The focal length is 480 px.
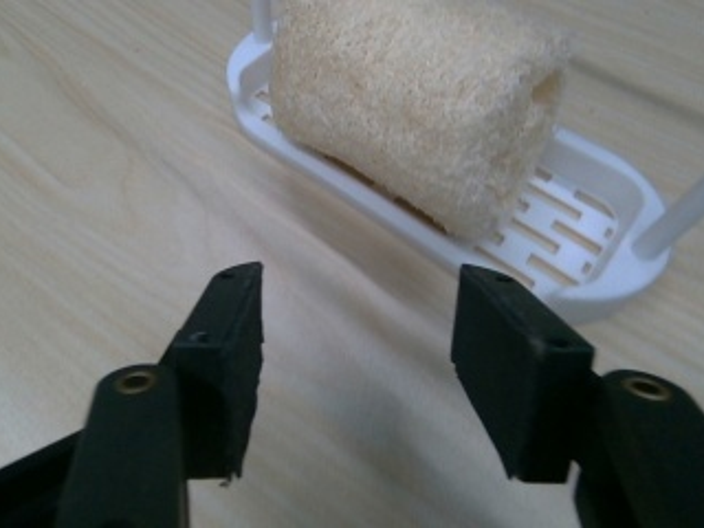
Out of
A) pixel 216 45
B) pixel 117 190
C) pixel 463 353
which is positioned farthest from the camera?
pixel 216 45

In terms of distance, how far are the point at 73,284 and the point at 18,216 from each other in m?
0.038

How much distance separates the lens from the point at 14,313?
0.141 m

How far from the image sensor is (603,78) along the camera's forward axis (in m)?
0.214

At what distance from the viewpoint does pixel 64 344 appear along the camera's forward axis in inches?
5.41

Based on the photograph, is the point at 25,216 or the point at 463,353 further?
the point at 25,216

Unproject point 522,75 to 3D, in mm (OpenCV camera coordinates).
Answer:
(42, -47, 122)

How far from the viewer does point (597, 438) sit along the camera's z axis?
6.9cm

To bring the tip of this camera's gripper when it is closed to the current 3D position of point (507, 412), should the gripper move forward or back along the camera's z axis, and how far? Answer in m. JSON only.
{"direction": "back", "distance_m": 0.032}

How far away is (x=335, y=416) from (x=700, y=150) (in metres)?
0.175

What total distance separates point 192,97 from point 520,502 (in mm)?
182

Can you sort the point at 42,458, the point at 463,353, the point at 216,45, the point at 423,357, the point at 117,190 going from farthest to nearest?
the point at 216,45 → the point at 117,190 → the point at 423,357 → the point at 463,353 → the point at 42,458

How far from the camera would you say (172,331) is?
14.2 cm

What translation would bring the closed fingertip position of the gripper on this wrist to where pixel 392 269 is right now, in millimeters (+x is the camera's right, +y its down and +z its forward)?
(14, -5, 46)

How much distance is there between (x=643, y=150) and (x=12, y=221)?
23.6 cm

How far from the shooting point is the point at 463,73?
121 mm

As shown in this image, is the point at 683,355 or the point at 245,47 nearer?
the point at 683,355

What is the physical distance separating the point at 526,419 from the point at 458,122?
0.246 ft

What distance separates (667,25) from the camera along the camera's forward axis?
0.774 ft

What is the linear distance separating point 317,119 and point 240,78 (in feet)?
0.183

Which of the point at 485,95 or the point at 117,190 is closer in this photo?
the point at 485,95

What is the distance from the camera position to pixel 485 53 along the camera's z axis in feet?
0.398

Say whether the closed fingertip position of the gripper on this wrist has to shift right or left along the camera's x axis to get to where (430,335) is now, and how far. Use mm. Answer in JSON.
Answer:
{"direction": "right", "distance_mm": 24}

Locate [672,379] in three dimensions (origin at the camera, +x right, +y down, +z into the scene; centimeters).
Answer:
(9.3, 3.4, 14.7)

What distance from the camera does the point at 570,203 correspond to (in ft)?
0.576

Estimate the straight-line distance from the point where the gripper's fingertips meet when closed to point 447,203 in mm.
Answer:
42

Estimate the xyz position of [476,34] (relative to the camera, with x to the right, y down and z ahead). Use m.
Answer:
(0.031, -0.058, 0.123)
